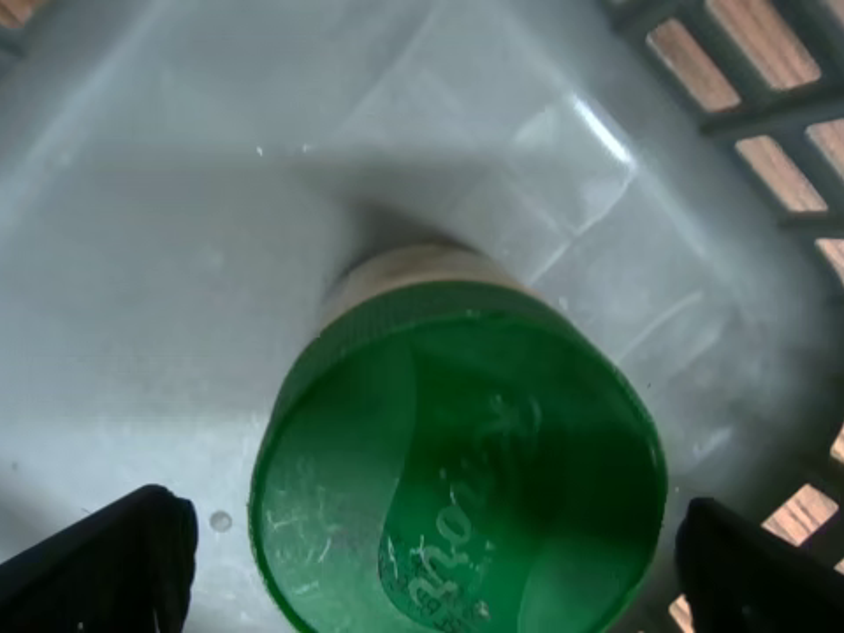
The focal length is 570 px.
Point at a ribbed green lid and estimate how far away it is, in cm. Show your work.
Pixel: (458, 498)
Edge pixels: (259, 455), (662, 459)
Span in the image = √((662 - 259)² + (459 - 455)²) = 403 px
True span ≈ 6.0 cm
Distance from the camera = focal length · true span / span in the image = 570 · 6.0 / 403 = 8.5 cm
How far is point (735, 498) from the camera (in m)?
0.18
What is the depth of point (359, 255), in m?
0.16
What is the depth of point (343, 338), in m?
0.09
